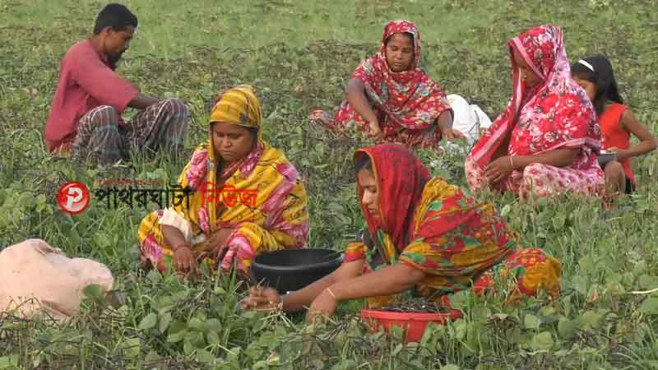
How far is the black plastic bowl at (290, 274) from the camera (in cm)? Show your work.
Endpoints: (248, 272), (341, 264)
Actual size ≈ 38.0 cm
Apparent size = √((341 − 248)² + (272 − 264)²) = 93 px
Focal length ≈ 2200 px
Depth = focal length × actual size / apparent size = 2200 × 38.0 / 93 = 898.9 cm
